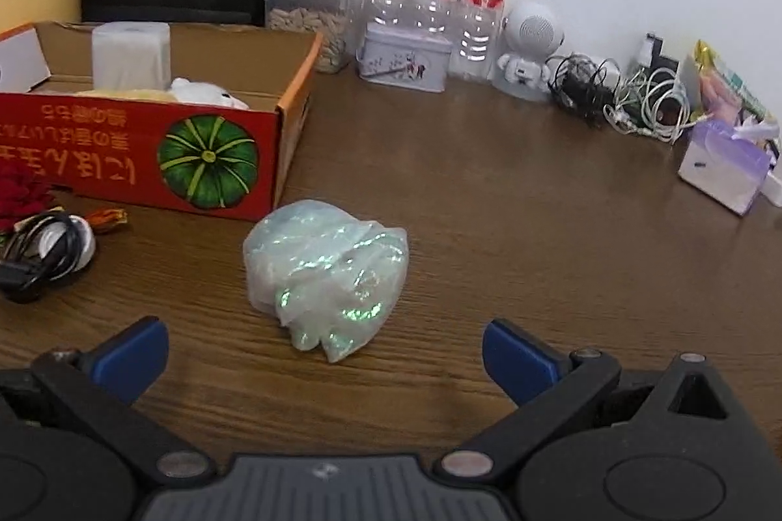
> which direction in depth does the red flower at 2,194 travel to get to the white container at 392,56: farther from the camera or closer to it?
farther
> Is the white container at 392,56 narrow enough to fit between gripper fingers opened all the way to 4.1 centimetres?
No
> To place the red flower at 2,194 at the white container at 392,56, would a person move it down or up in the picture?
up
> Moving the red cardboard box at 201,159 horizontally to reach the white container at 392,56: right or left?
right
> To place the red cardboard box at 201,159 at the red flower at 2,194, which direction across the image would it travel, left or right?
left
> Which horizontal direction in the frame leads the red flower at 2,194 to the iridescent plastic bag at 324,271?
right
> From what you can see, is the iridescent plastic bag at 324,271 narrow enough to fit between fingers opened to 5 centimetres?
No
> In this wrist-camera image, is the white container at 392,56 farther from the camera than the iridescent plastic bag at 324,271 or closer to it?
farther
